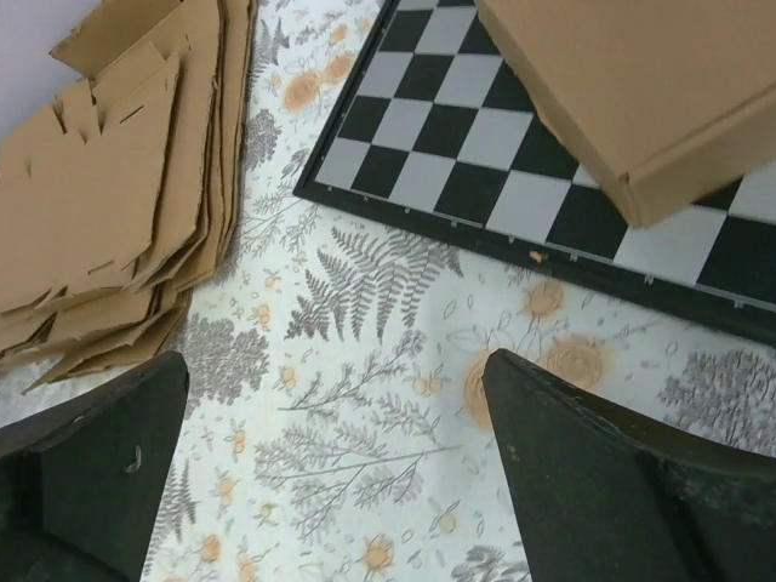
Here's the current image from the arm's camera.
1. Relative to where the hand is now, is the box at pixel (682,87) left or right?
Right
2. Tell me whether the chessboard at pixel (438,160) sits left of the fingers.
No
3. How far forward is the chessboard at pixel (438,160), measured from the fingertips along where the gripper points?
About 194 mm
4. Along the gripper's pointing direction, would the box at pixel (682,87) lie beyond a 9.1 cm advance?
Yes
